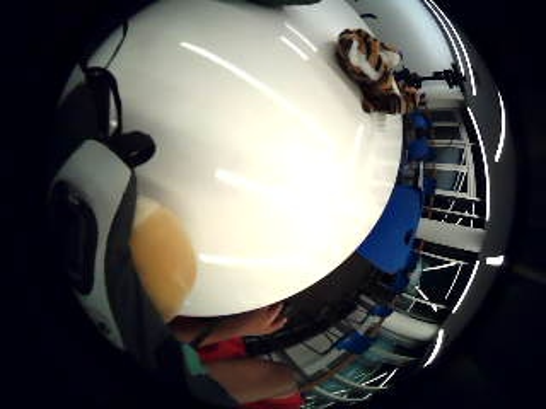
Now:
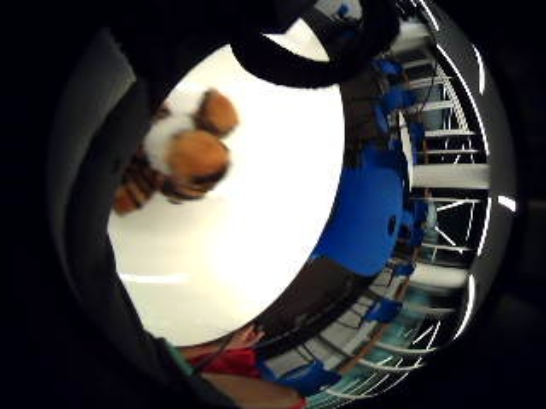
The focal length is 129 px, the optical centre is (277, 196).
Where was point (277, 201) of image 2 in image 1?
[388, 154]
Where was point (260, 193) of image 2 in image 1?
[386, 143]
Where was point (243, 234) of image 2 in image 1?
[380, 157]
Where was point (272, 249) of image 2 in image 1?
[382, 182]
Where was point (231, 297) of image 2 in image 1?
[363, 204]
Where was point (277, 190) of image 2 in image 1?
[388, 148]
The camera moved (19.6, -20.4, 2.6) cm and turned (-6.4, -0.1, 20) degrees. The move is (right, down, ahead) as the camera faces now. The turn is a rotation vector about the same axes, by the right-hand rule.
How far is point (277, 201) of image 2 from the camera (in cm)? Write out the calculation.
Same point in image 1: (388, 154)
Lens distortion: too large to triangulate
Depth by eye ≈ 17.7 cm
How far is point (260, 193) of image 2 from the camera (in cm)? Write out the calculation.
Same point in image 1: (386, 143)
Lens distortion: too large to triangulate
Depth by eye ≈ 16.2 cm
